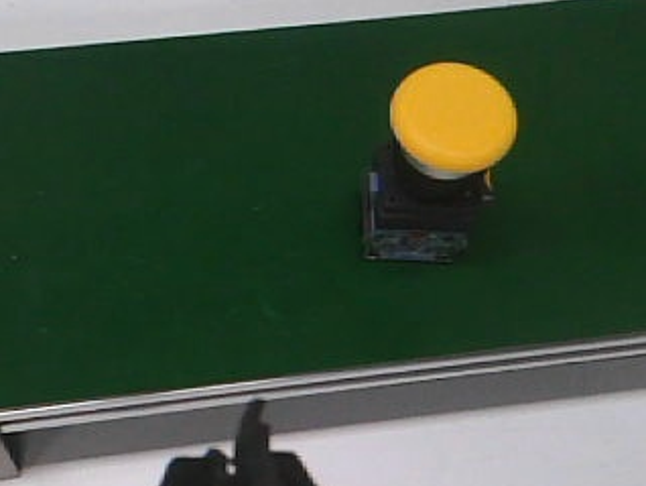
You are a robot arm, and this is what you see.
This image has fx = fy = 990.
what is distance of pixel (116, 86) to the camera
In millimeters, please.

387 millimeters

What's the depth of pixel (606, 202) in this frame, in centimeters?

38.8 centimeters

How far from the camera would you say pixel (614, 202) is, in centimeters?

38.9 centimeters

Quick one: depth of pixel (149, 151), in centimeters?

37.5 centimeters

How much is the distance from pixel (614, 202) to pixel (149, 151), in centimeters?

17.6 centimeters

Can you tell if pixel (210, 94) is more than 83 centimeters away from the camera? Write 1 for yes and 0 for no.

0

